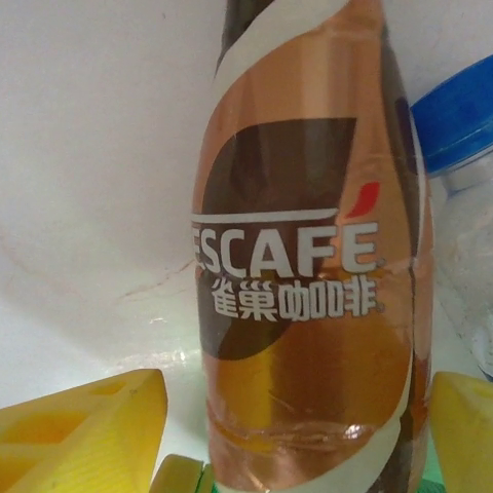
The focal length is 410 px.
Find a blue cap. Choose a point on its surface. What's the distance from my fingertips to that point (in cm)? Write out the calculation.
Where the fingertips would meet: pixel (299, 390), depth ≈ 9.4 cm
Blue cap: pixel (488, 102), depth ≈ 8.8 cm
Ahead = object depth - fingertip depth = 8.8 - 9.4 = -0.6 cm
Right of the fingertips ≈ 4.1 cm
Down from the fingertips ≈ -6.5 cm
Straight-line distance = √(ahead² + right² + down²) = √((-0.6)² + 4.1² + (-6.5)²) = 7.7 cm
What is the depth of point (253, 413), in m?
0.080
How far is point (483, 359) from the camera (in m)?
0.107
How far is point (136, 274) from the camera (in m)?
0.134
